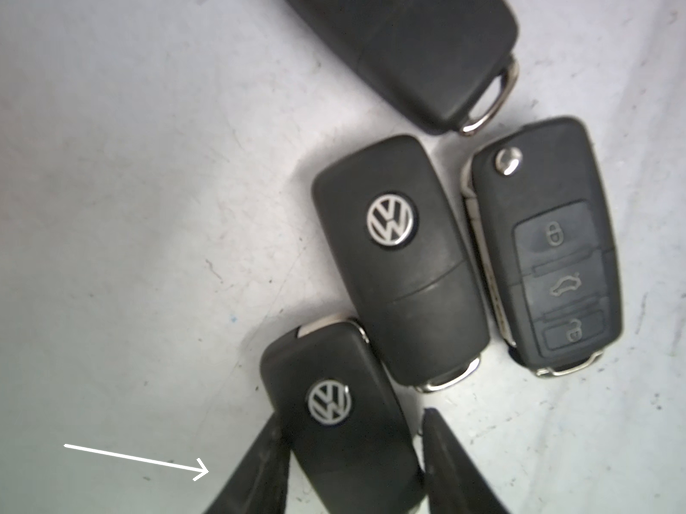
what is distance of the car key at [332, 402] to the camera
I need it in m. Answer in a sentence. The image puts the car key at [332, 402] at a depth of 0.079 m.
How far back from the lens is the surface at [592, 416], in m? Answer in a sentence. From where the picture was taken, the surface at [592, 416] is about 0.099 m away.
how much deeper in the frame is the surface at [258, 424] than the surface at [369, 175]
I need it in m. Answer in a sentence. The difference in camera distance, the surface at [258, 424] minus the surface at [369, 175], is 0.026 m.
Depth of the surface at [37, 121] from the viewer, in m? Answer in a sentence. Along the camera's viewing axis, the surface at [37, 121] is 0.081 m out.
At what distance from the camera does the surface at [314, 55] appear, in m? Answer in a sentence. In camera coordinates, the surface at [314, 55] has a depth of 0.079 m.
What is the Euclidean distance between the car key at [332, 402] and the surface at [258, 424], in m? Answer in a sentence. The car key at [332, 402] and the surface at [258, 424] sit about 0.034 m from each other.
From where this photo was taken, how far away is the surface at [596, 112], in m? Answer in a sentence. In camera coordinates, the surface at [596, 112] has a depth of 0.083 m.
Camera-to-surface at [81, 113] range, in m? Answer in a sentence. From the lens, the surface at [81, 113] is about 0.081 m away.
